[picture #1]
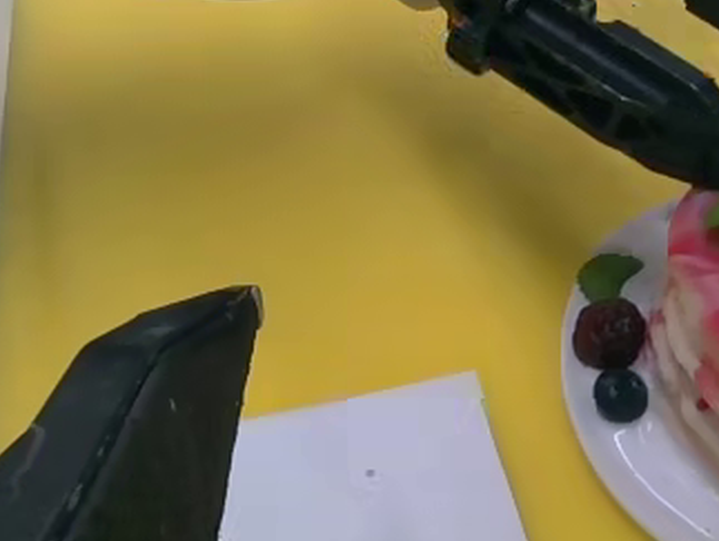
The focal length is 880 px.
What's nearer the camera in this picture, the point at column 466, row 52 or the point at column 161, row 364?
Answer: That would be the point at column 161, row 364.
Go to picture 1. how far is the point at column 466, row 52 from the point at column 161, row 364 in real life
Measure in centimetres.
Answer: About 14.9 cm.
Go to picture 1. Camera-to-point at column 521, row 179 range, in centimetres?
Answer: Around 28.5 cm.
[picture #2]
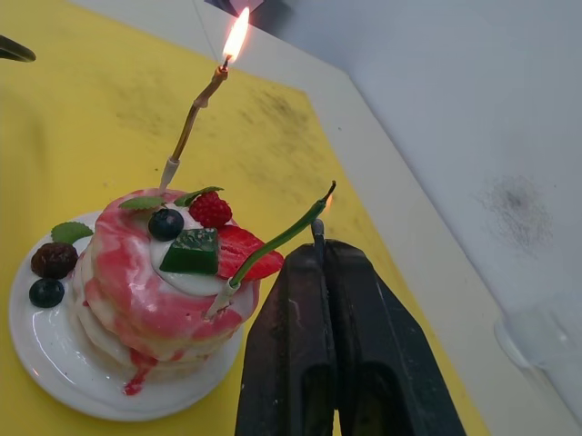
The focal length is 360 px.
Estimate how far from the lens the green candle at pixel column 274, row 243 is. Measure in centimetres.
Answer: Maybe 12.9 cm.
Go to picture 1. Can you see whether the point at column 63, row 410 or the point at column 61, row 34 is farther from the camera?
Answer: The point at column 61, row 34, by depth.
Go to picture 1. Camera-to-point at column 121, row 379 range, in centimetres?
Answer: It's 7.6 cm away.
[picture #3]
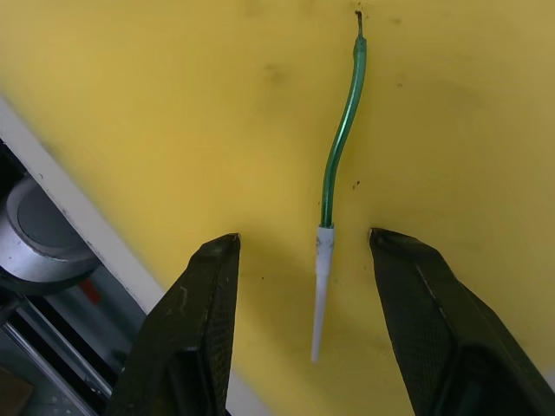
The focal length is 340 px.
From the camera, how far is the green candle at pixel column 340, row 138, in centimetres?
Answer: 9.0 cm or so.
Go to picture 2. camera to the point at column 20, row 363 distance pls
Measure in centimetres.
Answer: Looks like 15.7 cm.
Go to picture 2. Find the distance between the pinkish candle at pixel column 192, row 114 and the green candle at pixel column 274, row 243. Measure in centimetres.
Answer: Roughly 7.0 cm.
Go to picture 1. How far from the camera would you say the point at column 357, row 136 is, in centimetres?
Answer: 30.5 cm from the camera.
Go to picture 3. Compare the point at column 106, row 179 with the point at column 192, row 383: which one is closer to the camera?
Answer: That would be the point at column 192, row 383.
